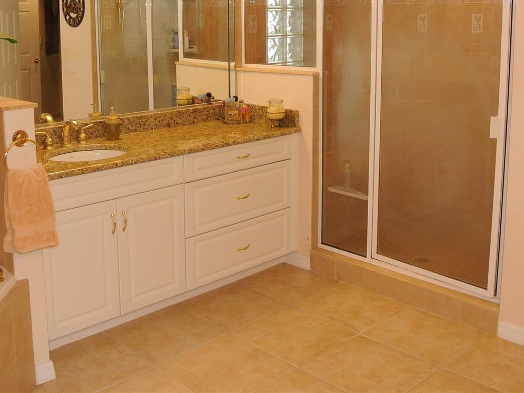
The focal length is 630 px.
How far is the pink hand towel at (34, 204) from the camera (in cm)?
255.6
